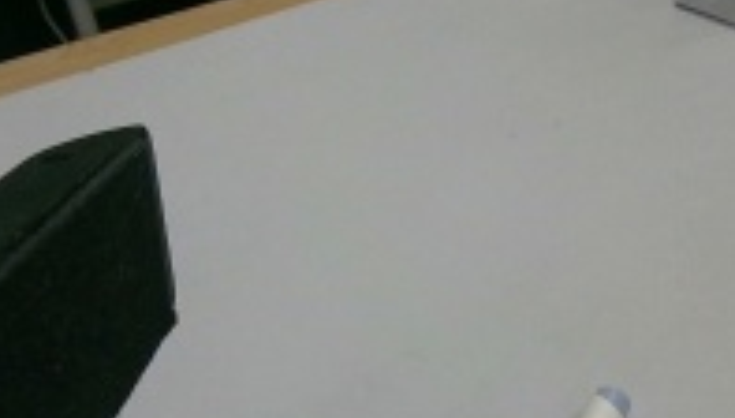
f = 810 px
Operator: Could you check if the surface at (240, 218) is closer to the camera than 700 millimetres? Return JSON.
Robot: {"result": true}
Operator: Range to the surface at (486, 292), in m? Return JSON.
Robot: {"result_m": 0.275}
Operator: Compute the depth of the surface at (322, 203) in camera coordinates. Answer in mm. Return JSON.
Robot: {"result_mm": 334}
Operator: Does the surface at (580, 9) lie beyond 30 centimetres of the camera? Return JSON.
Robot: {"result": true}
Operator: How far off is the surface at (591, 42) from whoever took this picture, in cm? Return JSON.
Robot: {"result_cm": 42.4}
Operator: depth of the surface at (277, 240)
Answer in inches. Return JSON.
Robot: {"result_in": 12.5}
